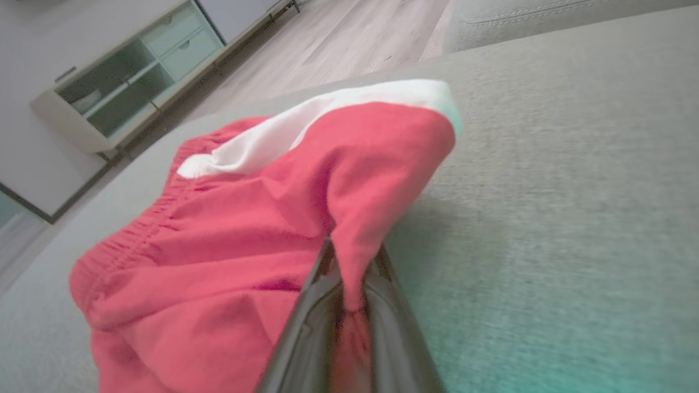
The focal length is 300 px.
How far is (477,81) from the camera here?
0.189 meters

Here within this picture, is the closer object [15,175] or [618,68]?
[618,68]

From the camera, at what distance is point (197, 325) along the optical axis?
0.276 ft

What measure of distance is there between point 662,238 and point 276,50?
230.0cm

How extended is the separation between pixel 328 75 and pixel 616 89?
134.2cm

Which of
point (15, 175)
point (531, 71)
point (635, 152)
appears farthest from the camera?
point (15, 175)

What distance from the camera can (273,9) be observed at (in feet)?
7.910

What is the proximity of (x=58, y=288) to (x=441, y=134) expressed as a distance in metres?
0.328

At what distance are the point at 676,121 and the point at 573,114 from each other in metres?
0.035

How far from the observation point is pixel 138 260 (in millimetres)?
117

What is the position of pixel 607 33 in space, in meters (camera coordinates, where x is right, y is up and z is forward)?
(0.153, 0.097, 0.179)

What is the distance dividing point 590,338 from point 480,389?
3.2cm

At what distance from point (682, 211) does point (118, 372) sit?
0.643 feet

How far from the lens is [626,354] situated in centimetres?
7.1

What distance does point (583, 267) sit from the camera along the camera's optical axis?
0.089m

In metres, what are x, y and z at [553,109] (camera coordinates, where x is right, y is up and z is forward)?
(0.094, 0.040, 0.141)

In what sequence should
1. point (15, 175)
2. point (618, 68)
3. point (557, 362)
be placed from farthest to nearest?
point (15, 175) > point (618, 68) > point (557, 362)

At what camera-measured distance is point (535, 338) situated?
0.082 m

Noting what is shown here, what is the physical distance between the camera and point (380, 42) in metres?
1.385

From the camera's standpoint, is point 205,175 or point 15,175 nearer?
point 205,175

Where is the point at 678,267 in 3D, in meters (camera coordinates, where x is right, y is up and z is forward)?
(0.090, -0.019, 0.078)

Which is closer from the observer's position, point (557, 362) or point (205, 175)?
point (557, 362)

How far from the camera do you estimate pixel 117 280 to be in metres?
0.110
